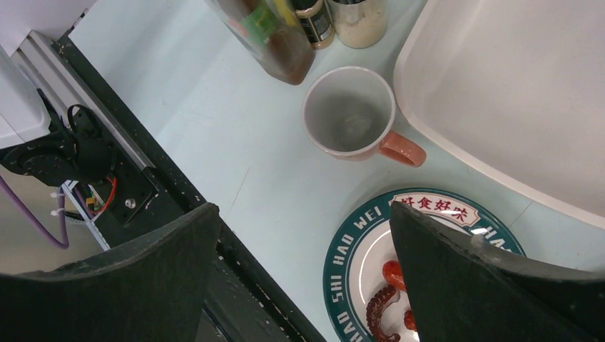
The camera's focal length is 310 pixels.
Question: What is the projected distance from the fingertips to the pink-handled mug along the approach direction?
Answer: 0.183 metres.

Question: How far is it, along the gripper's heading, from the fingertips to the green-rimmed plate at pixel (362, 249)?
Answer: 0.067 metres.

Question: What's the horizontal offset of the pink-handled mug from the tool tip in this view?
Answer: Right 0.049 metres.

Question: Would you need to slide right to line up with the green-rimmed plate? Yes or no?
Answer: Yes.

